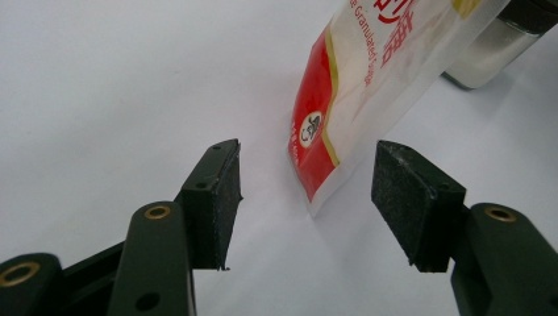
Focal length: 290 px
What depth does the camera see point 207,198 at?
7.4 centimetres

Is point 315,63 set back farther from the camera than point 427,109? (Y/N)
N

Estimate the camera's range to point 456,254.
7.3 centimetres

